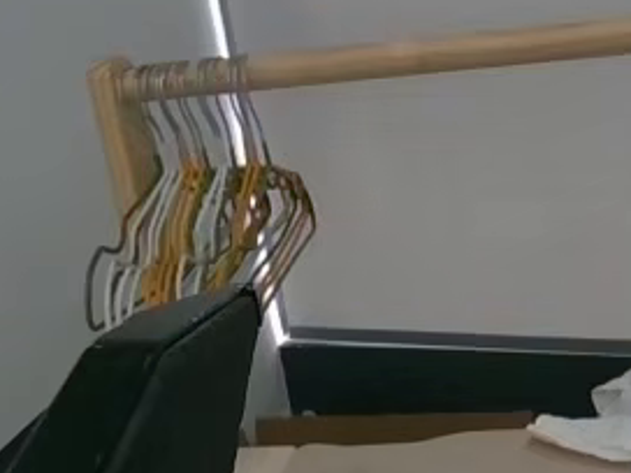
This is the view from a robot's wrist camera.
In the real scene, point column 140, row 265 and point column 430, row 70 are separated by 25.9cm, point to point.
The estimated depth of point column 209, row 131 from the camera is 75.3cm.
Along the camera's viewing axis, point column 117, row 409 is 7.5cm out.
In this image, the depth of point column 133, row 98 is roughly 75.0cm.
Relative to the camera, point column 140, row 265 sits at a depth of 68.7cm.
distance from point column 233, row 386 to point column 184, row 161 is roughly 67.1cm
